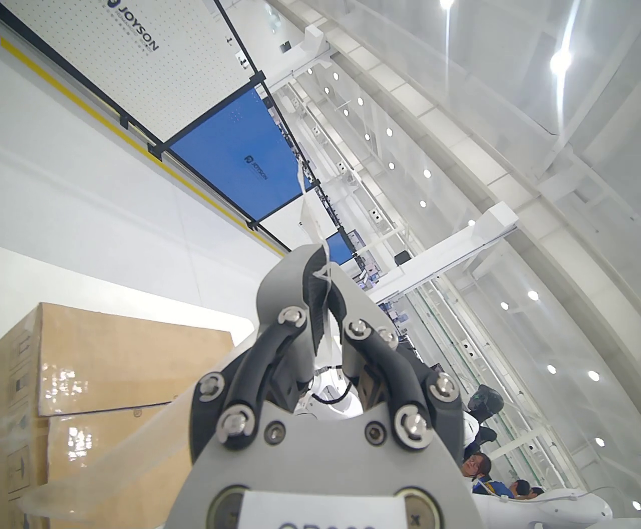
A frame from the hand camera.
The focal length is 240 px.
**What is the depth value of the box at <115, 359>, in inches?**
It's roughly 10.2 in from the lens.

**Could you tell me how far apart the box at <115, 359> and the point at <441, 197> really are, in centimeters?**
About 690.0 cm, straight-line.

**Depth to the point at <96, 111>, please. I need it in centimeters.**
I'd say 155.5 cm.

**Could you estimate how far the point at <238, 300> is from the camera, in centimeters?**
Maybe 207.7 cm.

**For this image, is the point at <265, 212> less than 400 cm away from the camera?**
Yes.

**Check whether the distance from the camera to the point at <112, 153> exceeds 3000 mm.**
No.

